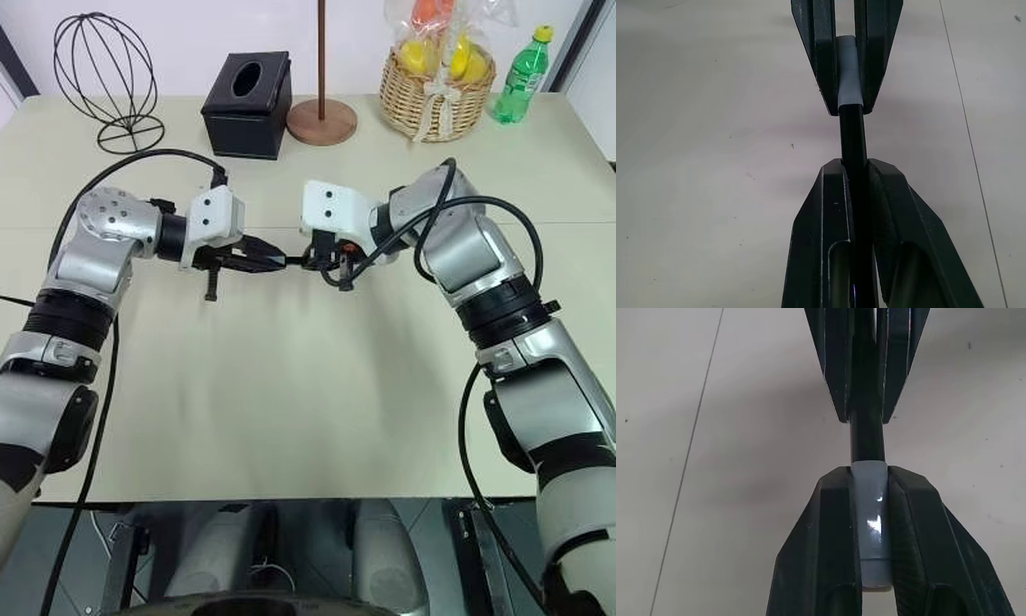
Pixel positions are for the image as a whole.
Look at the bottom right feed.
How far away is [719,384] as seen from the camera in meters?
0.28

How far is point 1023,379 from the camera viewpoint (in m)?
0.19

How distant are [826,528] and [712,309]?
0.32 metres

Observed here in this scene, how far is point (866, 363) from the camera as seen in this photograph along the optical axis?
10.9 centimetres

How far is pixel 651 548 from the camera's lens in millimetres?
225

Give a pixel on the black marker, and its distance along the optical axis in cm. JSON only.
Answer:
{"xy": [865, 427], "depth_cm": 10.0}

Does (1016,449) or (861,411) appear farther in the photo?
(1016,449)

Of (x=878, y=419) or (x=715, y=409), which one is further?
(x=715, y=409)

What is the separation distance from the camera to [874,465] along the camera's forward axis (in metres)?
0.09

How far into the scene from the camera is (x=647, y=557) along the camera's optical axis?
22.3cm

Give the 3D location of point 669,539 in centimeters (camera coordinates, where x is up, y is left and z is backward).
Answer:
(-4.7, 9.3, -22.4)

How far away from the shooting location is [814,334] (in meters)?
0.10

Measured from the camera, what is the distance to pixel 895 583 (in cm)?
7.9

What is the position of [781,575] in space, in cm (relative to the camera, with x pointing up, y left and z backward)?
(-2.0, 0.7, -6.5)

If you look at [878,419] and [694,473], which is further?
[694,473]

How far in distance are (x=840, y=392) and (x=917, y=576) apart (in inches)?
2.35

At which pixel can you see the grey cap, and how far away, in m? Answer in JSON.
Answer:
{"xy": [870, 520], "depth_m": 0.086}

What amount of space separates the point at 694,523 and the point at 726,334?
0.17m

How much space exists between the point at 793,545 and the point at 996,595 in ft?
0.12
